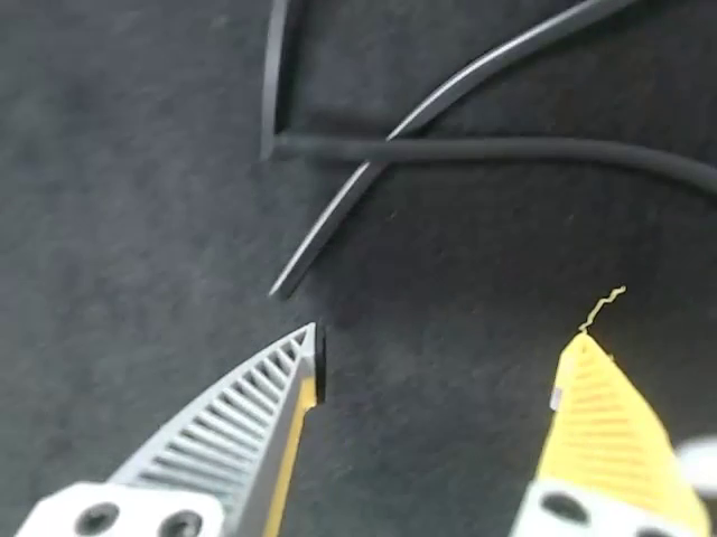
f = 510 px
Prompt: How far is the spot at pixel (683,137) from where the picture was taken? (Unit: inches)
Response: 4.5 inches

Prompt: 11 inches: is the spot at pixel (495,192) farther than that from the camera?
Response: no

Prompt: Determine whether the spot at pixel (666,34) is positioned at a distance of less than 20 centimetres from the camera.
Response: yes

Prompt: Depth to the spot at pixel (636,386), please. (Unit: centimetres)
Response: 13.6 centimetres

